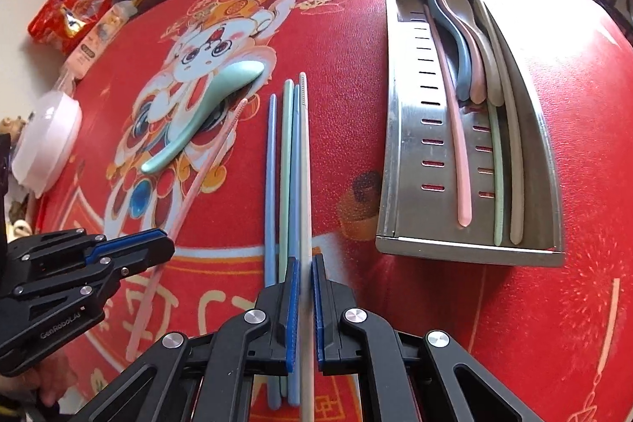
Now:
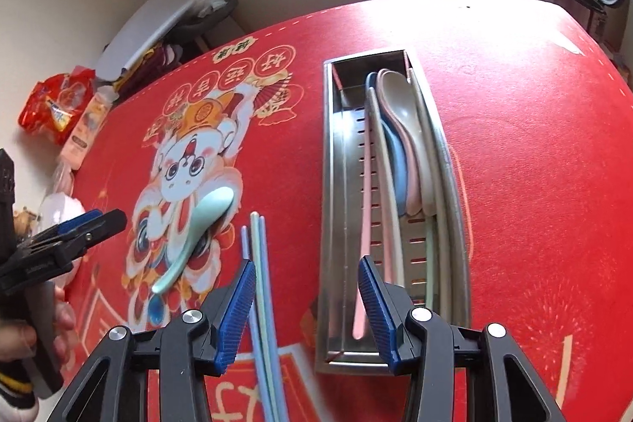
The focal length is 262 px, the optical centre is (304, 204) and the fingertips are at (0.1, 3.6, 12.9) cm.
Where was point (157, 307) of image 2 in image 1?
[143, 194]
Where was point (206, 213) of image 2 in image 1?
[228, 79]
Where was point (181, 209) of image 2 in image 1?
[195, 87]
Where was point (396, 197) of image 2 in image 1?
[458, 83]
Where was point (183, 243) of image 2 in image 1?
[191, 118]
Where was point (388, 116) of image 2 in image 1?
[449, 15]
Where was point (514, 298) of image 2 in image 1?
[575, 216]
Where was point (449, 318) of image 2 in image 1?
[522, 213]
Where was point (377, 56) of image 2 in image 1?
out of view
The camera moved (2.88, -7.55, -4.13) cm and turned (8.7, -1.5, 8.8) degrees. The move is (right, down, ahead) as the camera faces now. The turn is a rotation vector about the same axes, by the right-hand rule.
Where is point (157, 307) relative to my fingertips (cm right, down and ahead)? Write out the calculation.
Match in image 1: (143, 194)
Lens distortion: too large to triangulate
Depth by eye ≈ 26.0 cm
Right of the camera ≈ -17.5 cm
Down from the camera ≈ 12.3 cm
From the fingertips = (right, down, depth) - fingertips = (-17.5, 12.3, 26.0) - (0.1, 3.6, 12.9) = (-17.6, 8.7, 13.1) cm
If I closed now, would that point be between the fingertips? no
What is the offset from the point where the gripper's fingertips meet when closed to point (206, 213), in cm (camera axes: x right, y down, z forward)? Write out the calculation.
Match in image 1: (228, 79)
Lens distortion: too large to triangulate
Depth by eye ≈ 26.0 cm
Right of the camera ≈ -10.2 cm
Down from the camera ≈ 1.0 cm
From the fingertips = (right, down, depth) - fingertips = (-10.2, 1.0, 26.0) - (0.1, 3.6, 12.9) = (-10.3, -2.6, 13.1) cm
If I closed now, would that point be between the fingertips? no
